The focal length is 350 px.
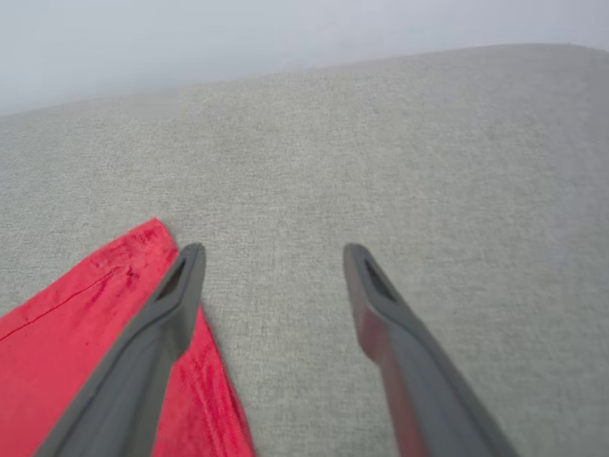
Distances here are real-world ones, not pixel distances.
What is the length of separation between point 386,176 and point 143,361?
22.0 cm

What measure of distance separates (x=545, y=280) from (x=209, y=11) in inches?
19.81

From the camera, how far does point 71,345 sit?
0.653ft

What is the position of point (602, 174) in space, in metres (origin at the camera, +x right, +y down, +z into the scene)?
(0.198, -0.036, 0.246)

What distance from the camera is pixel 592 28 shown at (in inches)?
19.67

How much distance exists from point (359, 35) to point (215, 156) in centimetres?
34.1

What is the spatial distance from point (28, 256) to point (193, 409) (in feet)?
0.61

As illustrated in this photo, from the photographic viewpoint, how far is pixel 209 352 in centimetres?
19.0

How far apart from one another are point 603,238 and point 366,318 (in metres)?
0.21

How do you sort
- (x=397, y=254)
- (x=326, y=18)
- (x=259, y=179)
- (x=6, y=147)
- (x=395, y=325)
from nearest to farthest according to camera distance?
(x=395, y=325), (x=397, y=254), (x=259, y=179), (x=6, y=147), (x=326, y=18)

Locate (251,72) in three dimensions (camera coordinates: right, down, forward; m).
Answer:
(-0.084, -0.246, 0.543)

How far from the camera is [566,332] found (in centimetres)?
18.8

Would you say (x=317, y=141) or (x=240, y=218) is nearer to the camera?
(x=240, y=218)

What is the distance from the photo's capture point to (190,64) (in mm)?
532

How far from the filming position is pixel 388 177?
0.26 metres

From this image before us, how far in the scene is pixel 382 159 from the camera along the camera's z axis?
267 mm

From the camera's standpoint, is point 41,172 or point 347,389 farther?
point 41,172

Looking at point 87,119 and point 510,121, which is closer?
point 510,121

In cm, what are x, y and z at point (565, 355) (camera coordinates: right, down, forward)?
(13.0, 6.3, 18.2)

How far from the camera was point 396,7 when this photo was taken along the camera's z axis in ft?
1.57

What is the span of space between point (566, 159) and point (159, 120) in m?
0.34

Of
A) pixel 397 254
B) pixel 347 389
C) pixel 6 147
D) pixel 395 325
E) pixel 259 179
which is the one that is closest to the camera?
pixel 395 325

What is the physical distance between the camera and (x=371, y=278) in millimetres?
95
